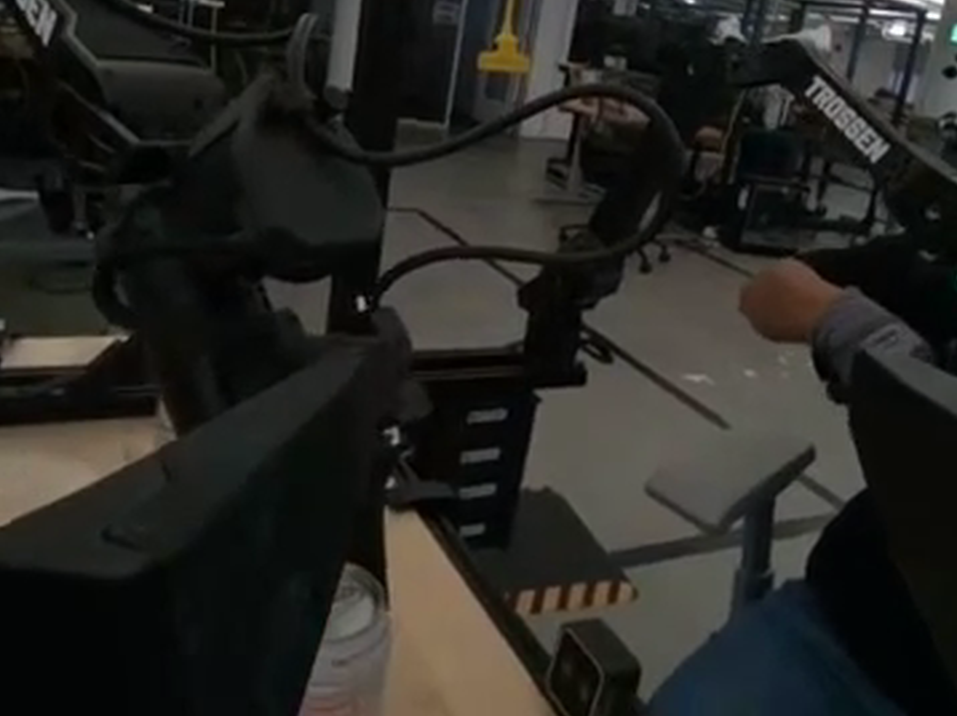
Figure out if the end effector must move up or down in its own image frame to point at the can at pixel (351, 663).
down
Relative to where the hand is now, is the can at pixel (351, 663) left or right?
left
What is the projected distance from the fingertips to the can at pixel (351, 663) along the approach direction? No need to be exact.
176mm
